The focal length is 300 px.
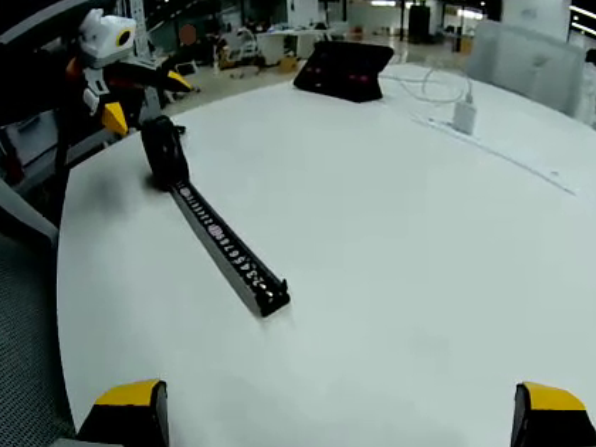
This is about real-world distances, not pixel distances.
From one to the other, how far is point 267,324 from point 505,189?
1.011ft

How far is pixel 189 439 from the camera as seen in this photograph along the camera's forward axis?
0.139m

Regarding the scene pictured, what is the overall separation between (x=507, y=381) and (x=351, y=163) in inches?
11.39

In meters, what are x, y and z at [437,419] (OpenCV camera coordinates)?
(0.077, 0.114, 0.133)

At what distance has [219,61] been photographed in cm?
430.6

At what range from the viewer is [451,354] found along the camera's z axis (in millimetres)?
163

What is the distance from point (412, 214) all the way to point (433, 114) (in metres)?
0.328

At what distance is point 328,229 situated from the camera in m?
0.271

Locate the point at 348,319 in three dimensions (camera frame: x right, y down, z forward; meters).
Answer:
(0.033, 0.066, 0.196)

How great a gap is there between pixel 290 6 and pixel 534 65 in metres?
5.144

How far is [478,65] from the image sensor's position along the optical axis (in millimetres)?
860

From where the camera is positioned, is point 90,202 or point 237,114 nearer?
point 90,202

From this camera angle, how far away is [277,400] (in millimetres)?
157

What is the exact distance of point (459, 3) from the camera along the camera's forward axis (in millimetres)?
3861

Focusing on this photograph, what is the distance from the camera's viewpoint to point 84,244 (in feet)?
1.002

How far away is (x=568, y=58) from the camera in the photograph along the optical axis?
58.4 cm

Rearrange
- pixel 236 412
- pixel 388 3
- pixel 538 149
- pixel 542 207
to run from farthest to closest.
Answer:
pixel 388 3
pixel 538 149
pixel 542 207
pixel 236 412

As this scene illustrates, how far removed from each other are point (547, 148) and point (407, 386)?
501mm

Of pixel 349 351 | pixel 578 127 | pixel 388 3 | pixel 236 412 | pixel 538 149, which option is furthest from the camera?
pixel 388 3

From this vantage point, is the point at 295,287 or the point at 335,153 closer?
the point at 295,287

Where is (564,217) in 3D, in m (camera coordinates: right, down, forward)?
(0.307, -0.011, 0.249)

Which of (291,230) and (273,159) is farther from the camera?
(273,159)

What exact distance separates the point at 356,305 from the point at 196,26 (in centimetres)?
580.7
